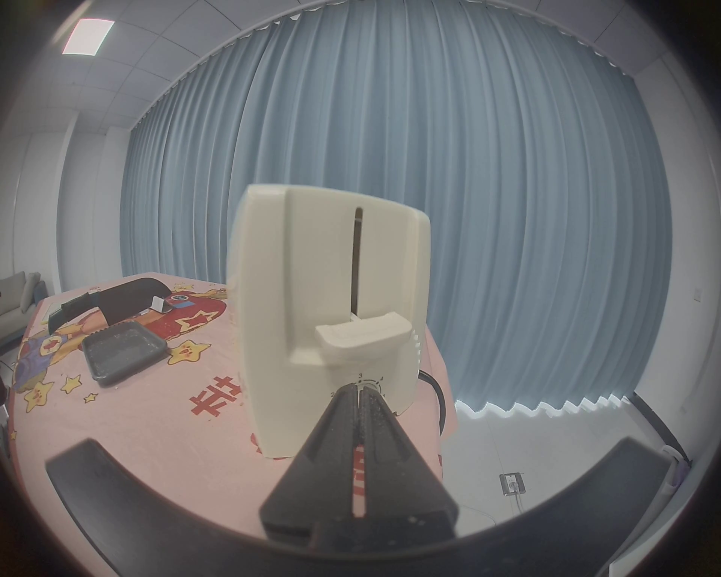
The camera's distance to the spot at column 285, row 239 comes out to 84 millimetres.
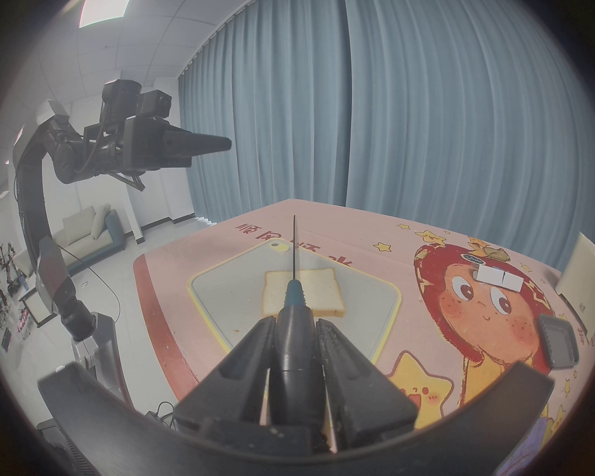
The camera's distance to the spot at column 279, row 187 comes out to 1384 millimetres.
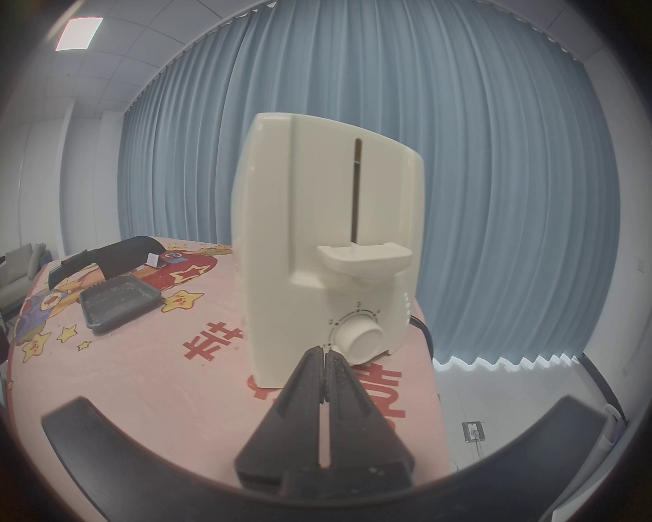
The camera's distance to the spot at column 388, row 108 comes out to 671 millimetres.
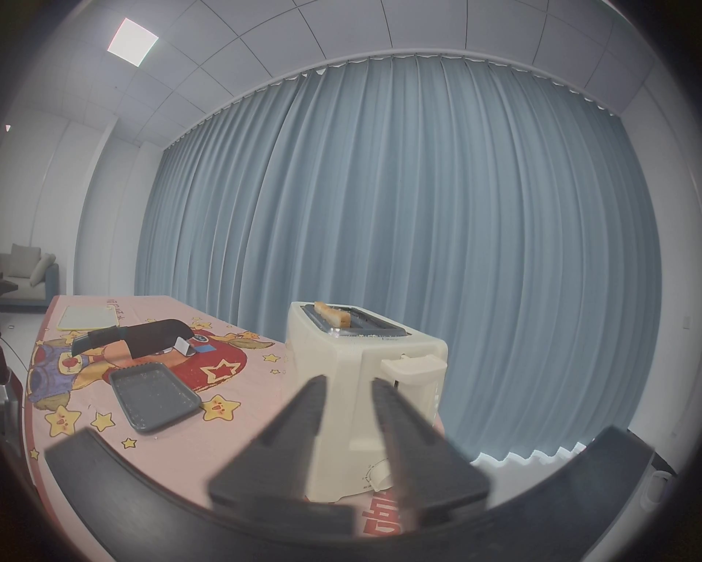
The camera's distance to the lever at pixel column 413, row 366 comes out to 114 millimetres.
